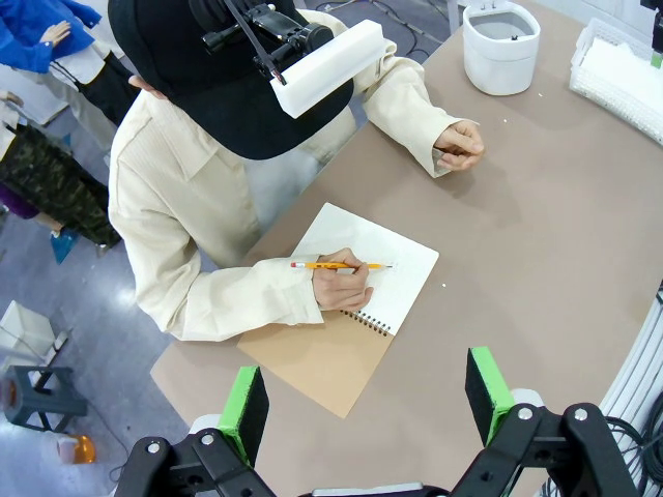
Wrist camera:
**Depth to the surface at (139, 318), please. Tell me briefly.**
Somewhere near 1686 mm.

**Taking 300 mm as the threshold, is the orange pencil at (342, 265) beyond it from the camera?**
Yes.

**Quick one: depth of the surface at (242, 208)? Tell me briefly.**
Looks like 623 mm.

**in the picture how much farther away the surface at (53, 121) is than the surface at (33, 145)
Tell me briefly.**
by 1454 mm

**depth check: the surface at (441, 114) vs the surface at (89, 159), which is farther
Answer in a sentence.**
The surface at (89, 159) sits farther back.

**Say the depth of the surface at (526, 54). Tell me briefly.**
Around 516 mm.

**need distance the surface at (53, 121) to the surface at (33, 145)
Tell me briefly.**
About 2096 mm, straight-line.

